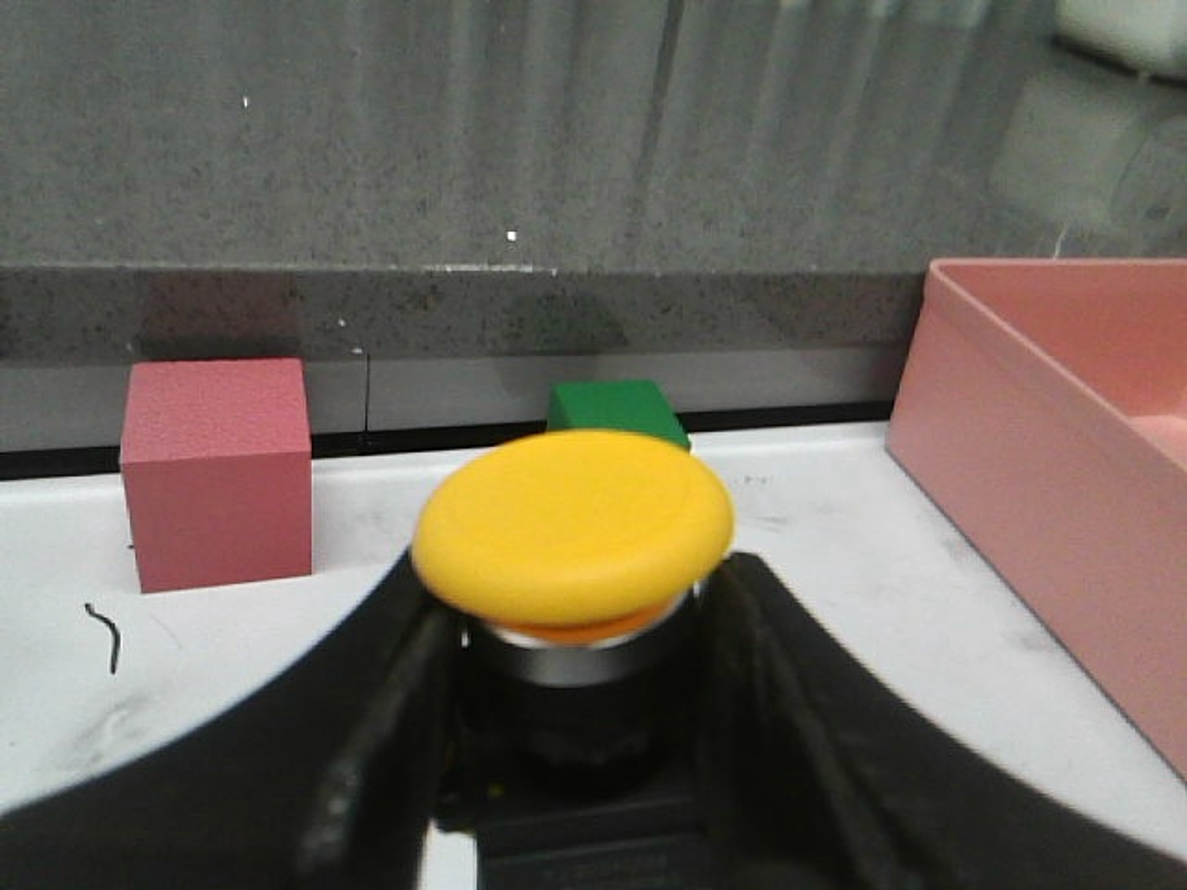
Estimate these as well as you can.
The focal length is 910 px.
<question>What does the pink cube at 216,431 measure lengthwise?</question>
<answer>Around 3.3 inches</answer>
